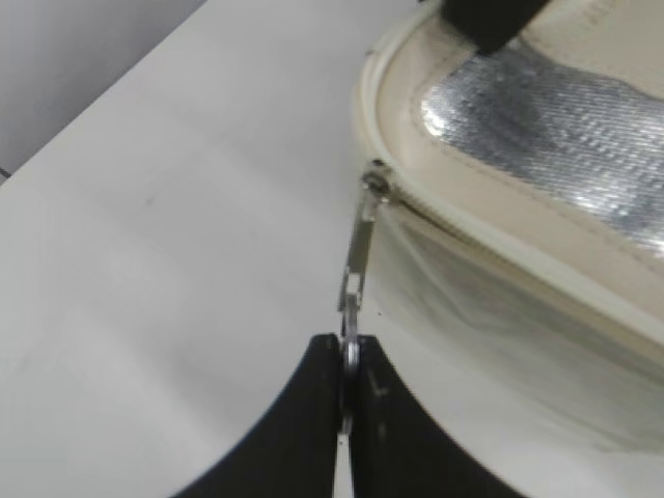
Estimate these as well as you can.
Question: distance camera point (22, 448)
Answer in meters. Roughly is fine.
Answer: ~0.17 metres

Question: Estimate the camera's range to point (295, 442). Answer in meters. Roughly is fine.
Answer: ~0.07 metres

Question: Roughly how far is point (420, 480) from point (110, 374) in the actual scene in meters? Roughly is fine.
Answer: ~0.14 metres

